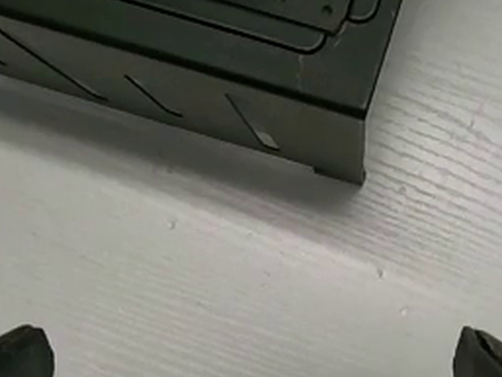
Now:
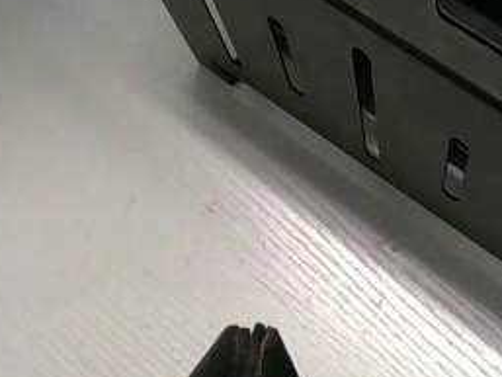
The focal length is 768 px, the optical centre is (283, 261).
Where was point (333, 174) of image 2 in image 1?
[88, 119]
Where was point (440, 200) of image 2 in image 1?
[174, 118]
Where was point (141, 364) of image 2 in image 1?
out of view
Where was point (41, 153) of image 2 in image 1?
out of view
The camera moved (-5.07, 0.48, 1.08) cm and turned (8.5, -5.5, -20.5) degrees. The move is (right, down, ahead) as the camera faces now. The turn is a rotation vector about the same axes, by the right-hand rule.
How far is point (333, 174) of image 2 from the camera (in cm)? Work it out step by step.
Same point in image 1: (88, 119)
Lens distortion: small
Corrected for the turn = (88, 119) rotated by (-8.5, 5.5, 20.5) degrees = (206, 190)
Parallax in x = 206 − 333 = -127 px
Pixels from centre = 206 − 283 = -77 px
Depth = (focal length × move right − pixels from centre × move ahead) ÷ parallax = (768 × (-5.07) − (-77) × 1.08) ÷ (-127) = (-3893.76 − (-83.16)) ÷ (-127) = -3810.6 ÷ (-127) = 30.0 cm
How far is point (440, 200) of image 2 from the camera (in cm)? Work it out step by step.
Same point in image 1: (174, 118)
Lens distortion: small
Corrected for the turn = (174, 118) rotated by (-8.5, 5.5, 20.5) degrees = (284, 216)
Parallax in x = 284 − 440 = -156 px
Pixels from centre = 284 − 283 = 1 px
Depth = (focal length × move right − pixels from centre × move ahead) ÷ parallax = (768 × (-5.07) − 1 × 1.08) ÷ (-156) = (-3893.76 − 1.08) ÷ (-156) = -3894.84 ÷ (-156) = 25.0 cm
